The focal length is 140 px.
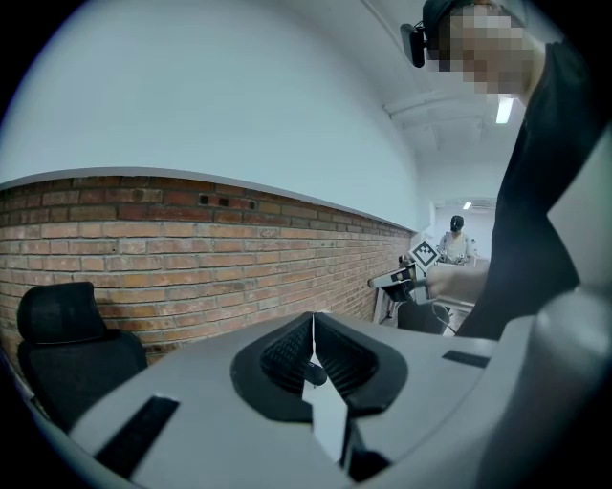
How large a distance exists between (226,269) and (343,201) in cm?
67.4

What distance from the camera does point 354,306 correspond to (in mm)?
1234

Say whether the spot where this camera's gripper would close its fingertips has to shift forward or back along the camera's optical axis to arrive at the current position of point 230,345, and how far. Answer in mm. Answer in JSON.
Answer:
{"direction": "back", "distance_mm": 49}

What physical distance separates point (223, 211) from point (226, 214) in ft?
0.05

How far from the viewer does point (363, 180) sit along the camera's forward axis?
0.91 metres

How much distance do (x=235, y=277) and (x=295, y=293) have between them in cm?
35.1

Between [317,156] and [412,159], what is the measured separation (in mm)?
2616

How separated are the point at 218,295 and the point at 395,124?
2607mm

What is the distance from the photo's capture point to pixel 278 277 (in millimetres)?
707

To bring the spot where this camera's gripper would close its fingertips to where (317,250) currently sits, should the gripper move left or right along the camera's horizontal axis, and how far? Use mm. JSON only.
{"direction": "right", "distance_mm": 49}

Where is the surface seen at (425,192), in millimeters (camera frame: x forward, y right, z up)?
(2379, 2369, 1052)

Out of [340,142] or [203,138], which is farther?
[340,142]

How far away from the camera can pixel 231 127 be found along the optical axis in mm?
366

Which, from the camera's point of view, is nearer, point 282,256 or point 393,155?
point 282,256

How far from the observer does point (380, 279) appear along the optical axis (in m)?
0.34

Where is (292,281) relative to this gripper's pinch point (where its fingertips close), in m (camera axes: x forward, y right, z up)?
(0.651, -0.097, -0.149)

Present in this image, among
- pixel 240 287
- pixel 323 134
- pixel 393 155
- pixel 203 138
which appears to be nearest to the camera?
pixel 203 138

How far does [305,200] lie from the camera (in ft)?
2.25

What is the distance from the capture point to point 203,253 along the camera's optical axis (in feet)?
1.56

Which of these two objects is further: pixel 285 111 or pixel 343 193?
pixel 343 193

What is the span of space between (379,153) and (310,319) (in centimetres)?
142.8

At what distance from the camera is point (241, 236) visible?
57.2cm

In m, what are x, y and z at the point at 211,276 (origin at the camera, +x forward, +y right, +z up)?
(0.501, -0.383, -0.129)

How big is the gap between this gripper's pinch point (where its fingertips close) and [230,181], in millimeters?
502

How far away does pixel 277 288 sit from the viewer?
70.5cm

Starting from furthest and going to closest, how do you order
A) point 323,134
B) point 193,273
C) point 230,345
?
point 323,134 → point 193,273 → point 230,345

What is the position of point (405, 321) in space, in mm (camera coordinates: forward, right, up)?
(1004, 827, -661)
